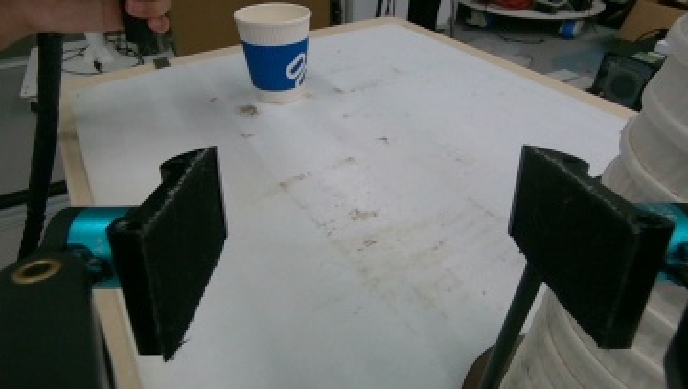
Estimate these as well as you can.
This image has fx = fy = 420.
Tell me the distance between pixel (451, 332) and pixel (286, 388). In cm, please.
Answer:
About 9.9 cm
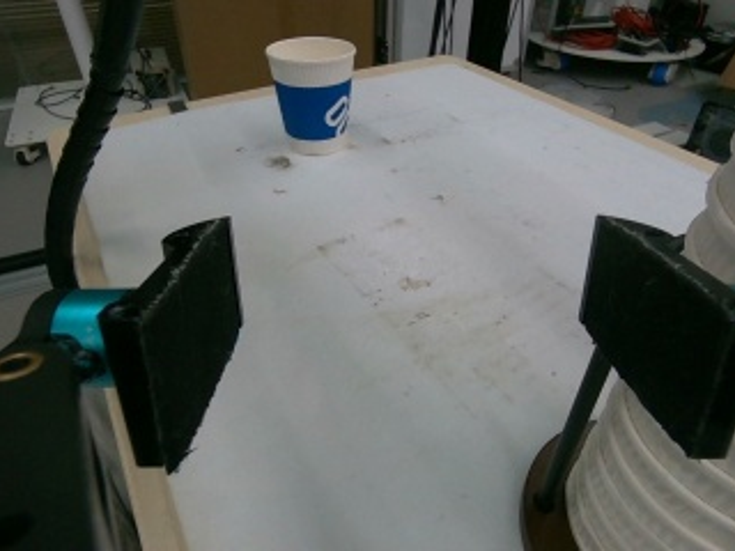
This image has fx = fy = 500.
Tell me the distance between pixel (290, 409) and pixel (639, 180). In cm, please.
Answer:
About 38.0 cm
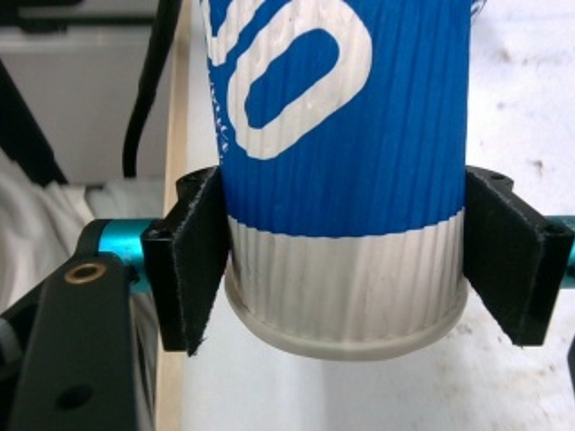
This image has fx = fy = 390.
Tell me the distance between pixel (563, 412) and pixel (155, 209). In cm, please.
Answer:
About 33.6 cm
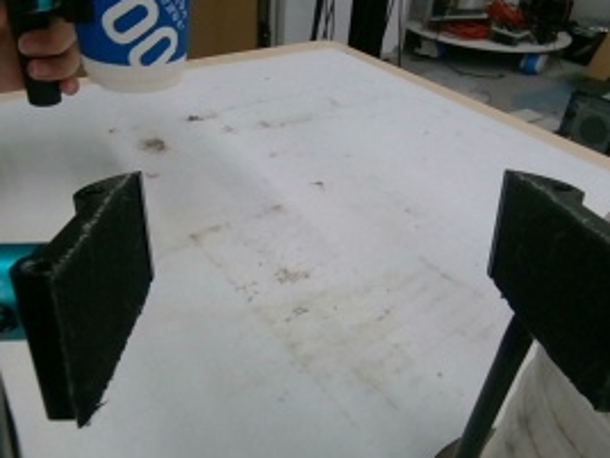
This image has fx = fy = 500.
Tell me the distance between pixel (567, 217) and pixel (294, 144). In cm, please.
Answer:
About 38.7 cm
